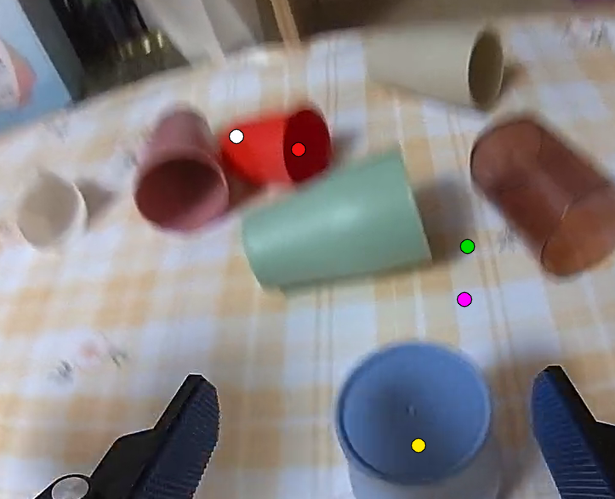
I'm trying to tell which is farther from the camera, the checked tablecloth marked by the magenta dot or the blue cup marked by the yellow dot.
the checked tablecloth

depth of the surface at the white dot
387 millimeters

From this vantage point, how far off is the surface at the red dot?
376 millimeters

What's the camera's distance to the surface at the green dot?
328 millimeters

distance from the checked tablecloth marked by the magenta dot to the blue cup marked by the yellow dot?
164 millimeters

